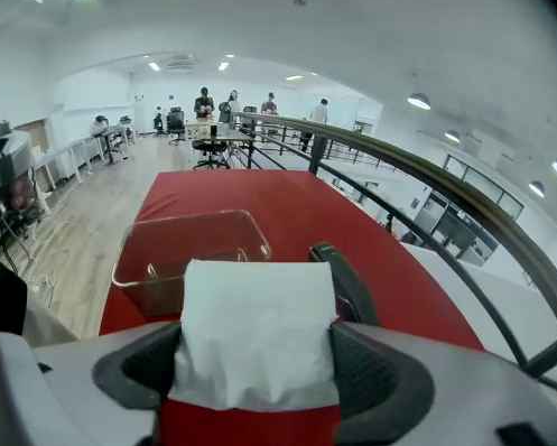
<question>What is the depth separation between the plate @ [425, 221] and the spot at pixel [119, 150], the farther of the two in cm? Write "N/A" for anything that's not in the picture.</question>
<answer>N/A</answer>
<question>What's the depth of the spot at pixel [234, 372] in this frame in cm?</question>
<answer>5.8cm</answer>
<question>Where in the image can you see a packet? Write "N/A" for anything that's not in the picture.</question>
<answer>[254, 328]</answer>
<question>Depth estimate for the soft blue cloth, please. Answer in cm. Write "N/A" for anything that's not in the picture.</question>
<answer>N/A</answer>
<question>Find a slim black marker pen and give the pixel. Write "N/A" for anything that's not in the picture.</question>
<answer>N/A</answer>
